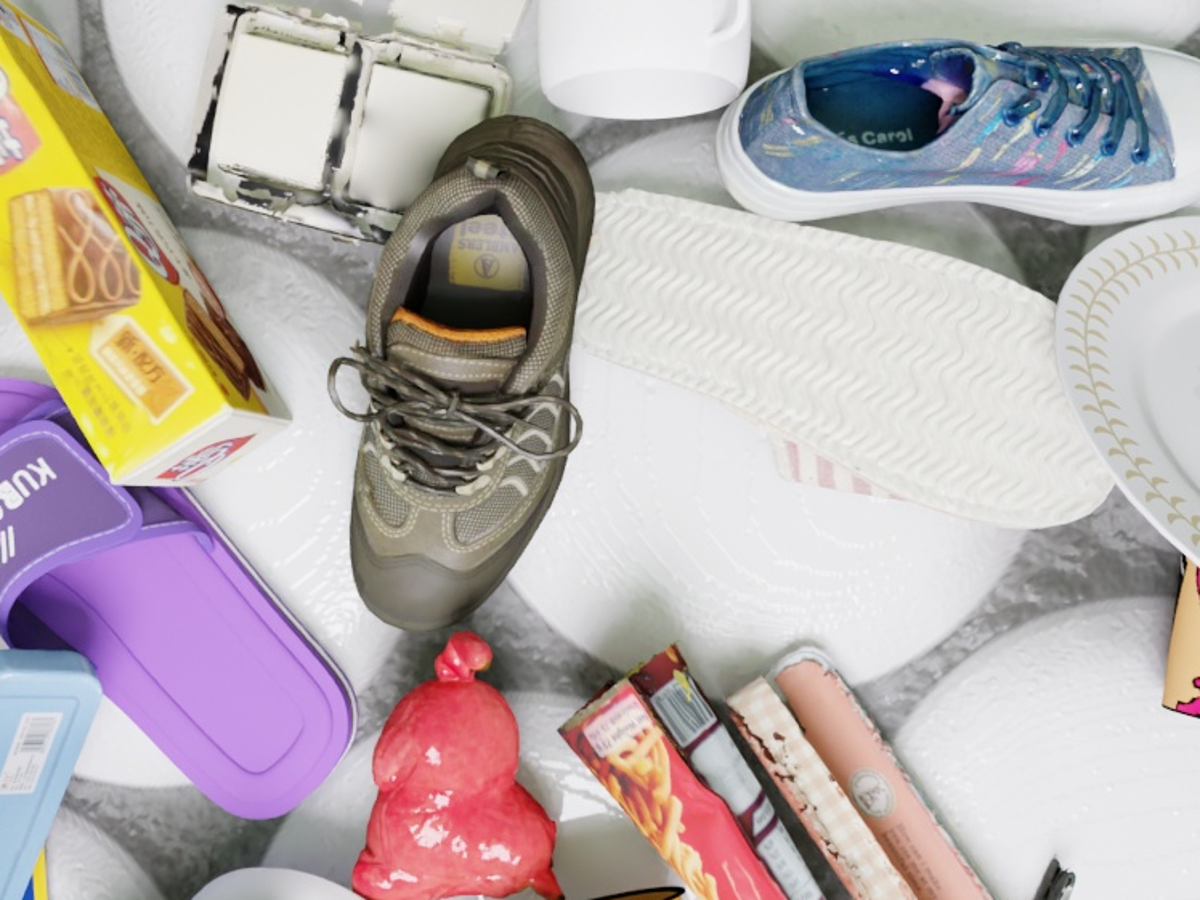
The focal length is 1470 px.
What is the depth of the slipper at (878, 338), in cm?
65.9
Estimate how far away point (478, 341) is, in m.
0.564
